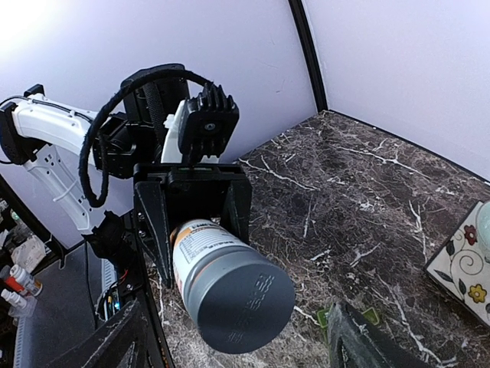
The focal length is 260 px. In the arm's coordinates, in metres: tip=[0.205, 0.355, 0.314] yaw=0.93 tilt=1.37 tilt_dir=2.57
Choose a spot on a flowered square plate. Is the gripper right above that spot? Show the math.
Flowered square plate: pixel (458, 267)
Spot straight below the gripper: (257, 338)
Error right in the image ≈ 0.271 m
Error up in the image ≈ 0.116 m
Image right, in the arm's axes = (cos(yaw), sin(yaw)) = (cos(0.93), sin(0.93)) = (0.598, 0.802)
Image up, in the arm's axes = (-sin(yaw), cos(yaw)) = (-0.802, 0.598)
Move = error right × image right + error up × image up = 0.271 × (0.598, 0.802) + 0.116 × (-0.802, 0.598) = (0.069, 0.287) m
Target = tip + move = (0.205, 0.355) + (0.069, 0.287) = (0.274, 0.642) m
Length of the move = √(0.069² + 0.287²) = 0.295 m
Lined up (within 0.02 m)? 0.295 ≥ 0.02, so no
